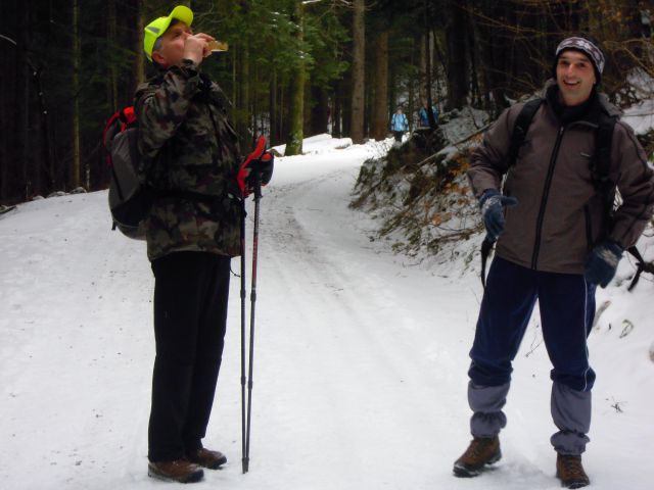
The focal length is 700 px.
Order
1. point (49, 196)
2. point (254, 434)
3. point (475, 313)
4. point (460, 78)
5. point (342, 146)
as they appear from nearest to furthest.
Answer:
point (254, 434), point (475, 313), point (460, 78), point (49, 196), point (342, 146)

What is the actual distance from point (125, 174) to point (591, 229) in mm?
2299

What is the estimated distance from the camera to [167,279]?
11.4 feet

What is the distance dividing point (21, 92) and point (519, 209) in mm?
15931

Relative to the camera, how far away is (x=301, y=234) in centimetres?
1148

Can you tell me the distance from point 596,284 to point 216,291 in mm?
1905

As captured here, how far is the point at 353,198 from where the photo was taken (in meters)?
15.9

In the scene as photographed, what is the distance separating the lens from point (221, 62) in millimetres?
24141

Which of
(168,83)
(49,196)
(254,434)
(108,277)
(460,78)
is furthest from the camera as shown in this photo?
(49,196)

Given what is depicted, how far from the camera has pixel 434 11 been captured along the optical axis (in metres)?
12.8

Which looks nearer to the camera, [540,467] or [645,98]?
[540,467]

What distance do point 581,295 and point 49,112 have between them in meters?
23.4

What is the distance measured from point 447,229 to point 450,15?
4855 millimetres

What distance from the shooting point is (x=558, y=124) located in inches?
139

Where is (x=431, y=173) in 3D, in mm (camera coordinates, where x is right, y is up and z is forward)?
(1713, 1178, 11430)

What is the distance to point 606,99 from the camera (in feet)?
11.5

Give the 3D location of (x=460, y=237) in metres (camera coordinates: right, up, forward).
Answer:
(1.76, 0.10, 9.23)

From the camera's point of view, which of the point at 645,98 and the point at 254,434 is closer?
the point at 254,434

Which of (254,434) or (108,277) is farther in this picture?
(108,277)

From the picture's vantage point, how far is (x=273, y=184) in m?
18.6

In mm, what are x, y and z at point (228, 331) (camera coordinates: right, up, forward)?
(-924, -809, 6551)

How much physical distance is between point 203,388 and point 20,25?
15715 millimetres

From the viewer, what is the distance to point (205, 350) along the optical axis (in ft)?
12.1
